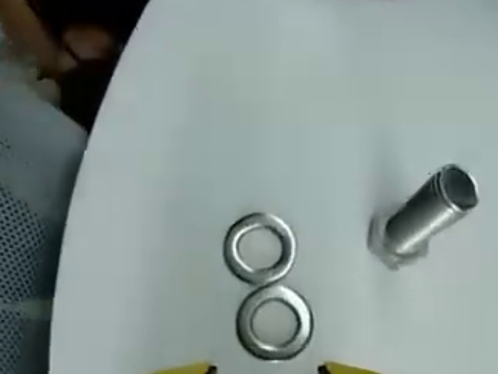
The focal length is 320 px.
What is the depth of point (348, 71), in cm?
20.0
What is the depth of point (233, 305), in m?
0.154
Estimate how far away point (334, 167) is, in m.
0.176
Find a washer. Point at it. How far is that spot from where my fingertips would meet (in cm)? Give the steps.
Where the fingertips would meet: pixel (279, 354), depth ≈ 12.8 cm
Washer: pixel (273, 353), depth ≈ 14.5 cm
Ahead = object depth - fingertip depth = 14.5 - 12.8 = 1.7 cm
Right of the fingertips ≈ -0.2 cm
Down from the fingertips ≈ 0.7 cm
Total distance = √(ahead² + right² + down²) = √(1.7² + (-0.2)² + 0.7²) = 1.8 cm
